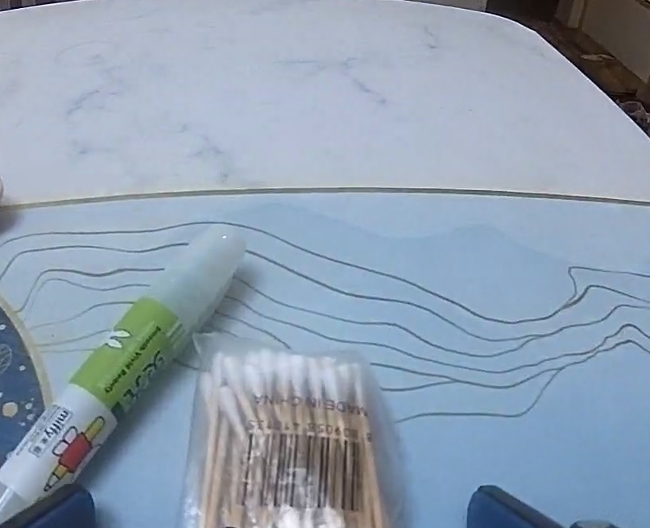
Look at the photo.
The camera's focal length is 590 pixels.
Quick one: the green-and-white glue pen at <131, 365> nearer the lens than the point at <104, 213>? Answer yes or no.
yes
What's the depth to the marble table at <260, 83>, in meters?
~0.331 meters
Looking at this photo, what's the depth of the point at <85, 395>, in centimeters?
~15.0 centimeters
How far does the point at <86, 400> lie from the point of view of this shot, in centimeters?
~14.9 centimeters
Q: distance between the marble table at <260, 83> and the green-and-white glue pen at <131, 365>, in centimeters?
~21.7 centimeters
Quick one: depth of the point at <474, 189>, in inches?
~10.6 inches
